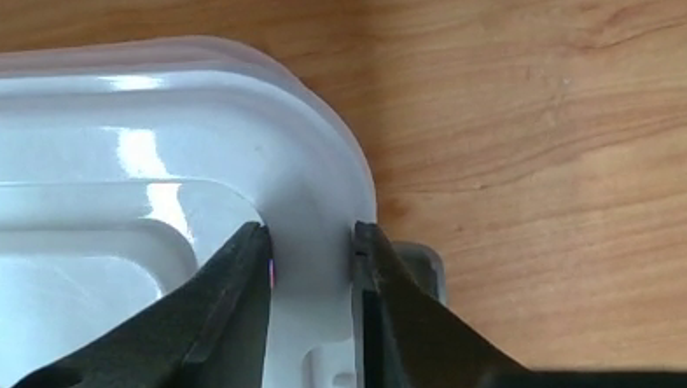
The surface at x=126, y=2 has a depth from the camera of 298 millimeters.
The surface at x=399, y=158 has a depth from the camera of 304 millimeters.
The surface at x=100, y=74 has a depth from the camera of 157 millimeters.
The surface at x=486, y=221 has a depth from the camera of 307 millimeters.
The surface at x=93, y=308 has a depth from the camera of 172 millimeters.
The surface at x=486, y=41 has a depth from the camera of 287 millimeters.
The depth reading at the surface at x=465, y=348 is 86 millimeters.
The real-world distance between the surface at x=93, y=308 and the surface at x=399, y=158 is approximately 159 millimeters.
